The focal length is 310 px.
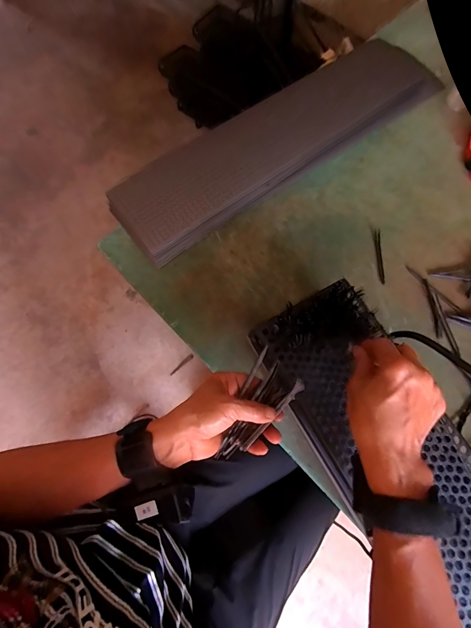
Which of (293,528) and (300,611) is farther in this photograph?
(300,611)

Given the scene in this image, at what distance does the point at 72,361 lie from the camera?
1.009 meters

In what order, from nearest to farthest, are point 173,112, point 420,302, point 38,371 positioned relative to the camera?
point 420,302, point 38,371, point 173,112

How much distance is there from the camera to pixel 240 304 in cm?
48.0

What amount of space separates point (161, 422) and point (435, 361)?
385 millimetres

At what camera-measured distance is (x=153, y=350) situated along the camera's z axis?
1.059 meters

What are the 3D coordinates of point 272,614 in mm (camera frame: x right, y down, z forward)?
(49, 394, 405)

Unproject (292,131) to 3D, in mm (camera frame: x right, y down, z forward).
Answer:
(100, -318, 537)

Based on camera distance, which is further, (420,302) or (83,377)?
(83,377)

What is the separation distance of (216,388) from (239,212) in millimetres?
317

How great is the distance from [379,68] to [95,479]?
31.38 inches

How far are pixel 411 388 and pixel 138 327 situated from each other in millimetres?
926

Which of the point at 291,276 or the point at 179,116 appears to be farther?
the point at 179,116

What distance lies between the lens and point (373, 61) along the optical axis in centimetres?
58.4

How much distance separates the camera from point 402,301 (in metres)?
0.486

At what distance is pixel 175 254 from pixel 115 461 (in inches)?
12.23

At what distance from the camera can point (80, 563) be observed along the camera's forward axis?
27.2 centimetres

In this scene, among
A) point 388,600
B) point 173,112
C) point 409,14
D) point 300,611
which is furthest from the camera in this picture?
point 173,112

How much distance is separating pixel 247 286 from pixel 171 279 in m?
0.120

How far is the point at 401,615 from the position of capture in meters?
0.209

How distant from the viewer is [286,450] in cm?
40.9

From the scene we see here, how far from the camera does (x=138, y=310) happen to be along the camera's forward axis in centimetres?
110.0

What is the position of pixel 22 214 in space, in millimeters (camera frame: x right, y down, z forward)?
(-825, -384, 1195)
